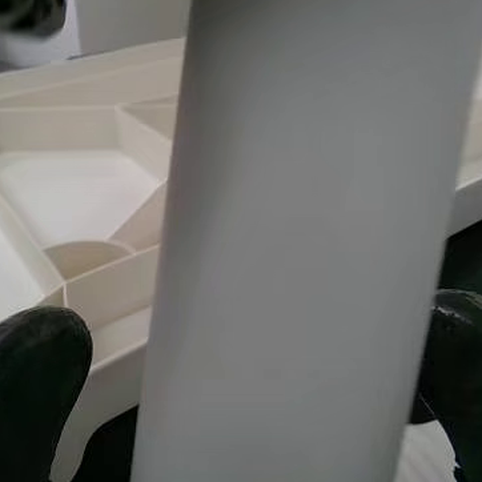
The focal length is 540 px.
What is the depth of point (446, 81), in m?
0.068
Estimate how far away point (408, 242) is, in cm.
7.3
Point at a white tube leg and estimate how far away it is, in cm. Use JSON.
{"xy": [330, 63], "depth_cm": 6.6}
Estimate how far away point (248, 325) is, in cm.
7.2
